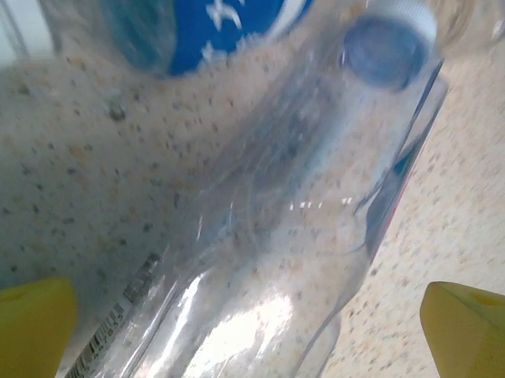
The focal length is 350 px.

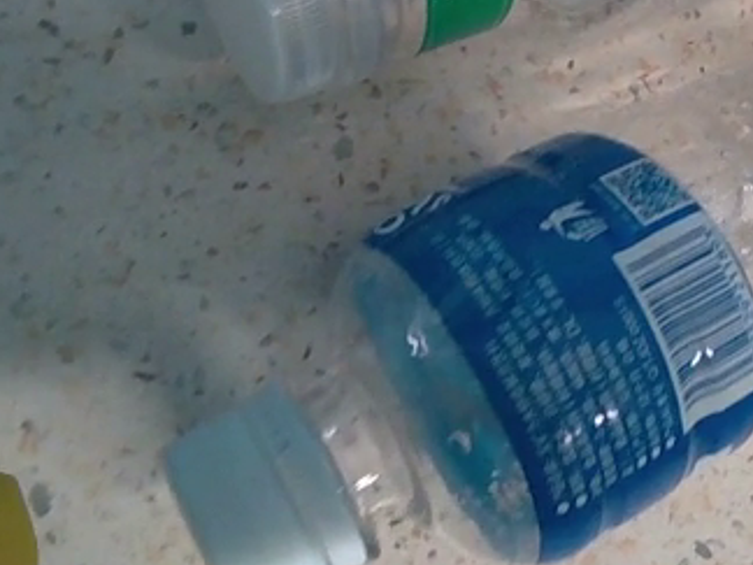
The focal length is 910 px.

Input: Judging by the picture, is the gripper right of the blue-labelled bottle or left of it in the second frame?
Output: left
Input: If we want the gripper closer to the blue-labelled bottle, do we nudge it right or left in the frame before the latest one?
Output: left
